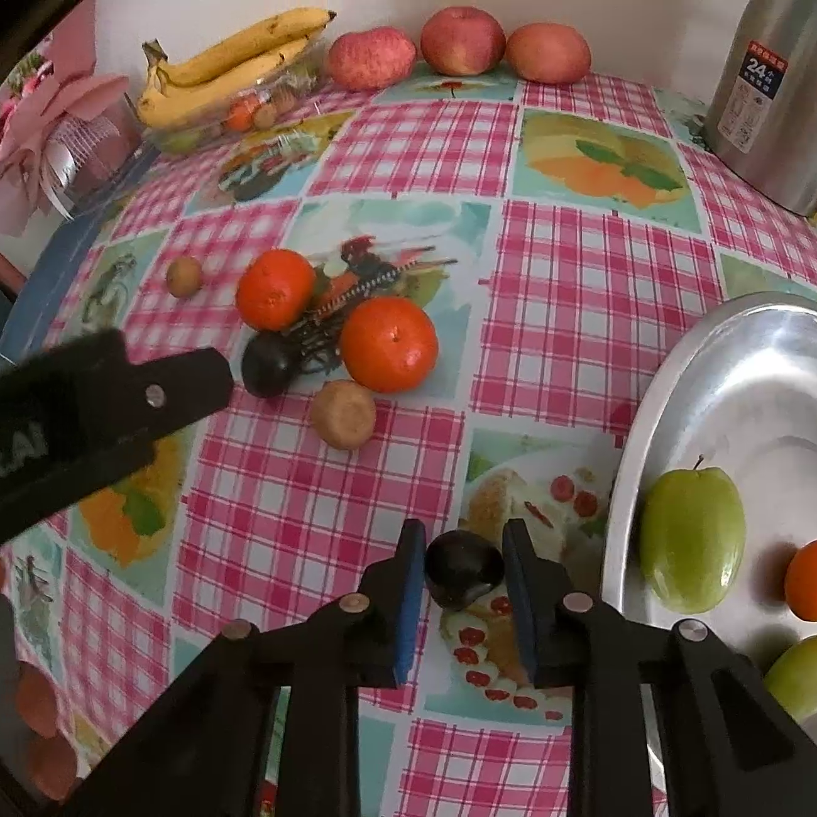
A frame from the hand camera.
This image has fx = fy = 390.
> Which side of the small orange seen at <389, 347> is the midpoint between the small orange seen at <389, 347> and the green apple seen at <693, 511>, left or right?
right
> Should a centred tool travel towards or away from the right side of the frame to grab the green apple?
towards
